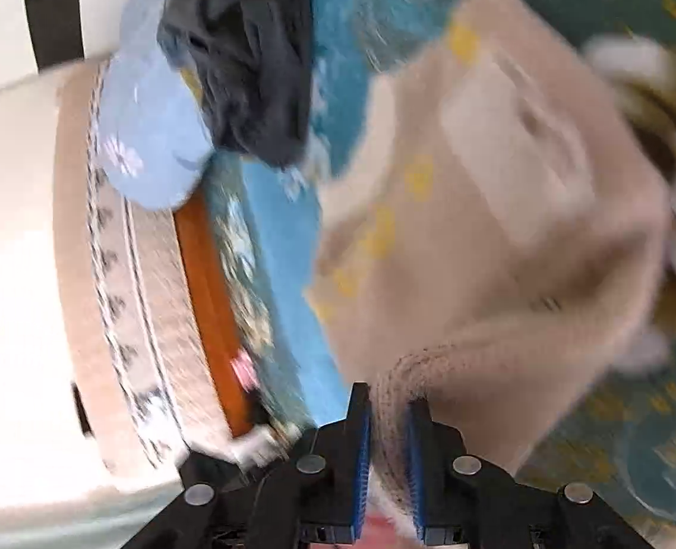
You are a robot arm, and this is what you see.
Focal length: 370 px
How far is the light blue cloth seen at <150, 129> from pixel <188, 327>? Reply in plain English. Straight line: 62.1cm.
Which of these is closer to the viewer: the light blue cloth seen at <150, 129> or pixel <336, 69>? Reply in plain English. The closer one is pixel <336, 69>.
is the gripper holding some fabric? yes, it's pinching some
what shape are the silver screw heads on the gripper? round
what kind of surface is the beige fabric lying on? a blue-green patterned cloth
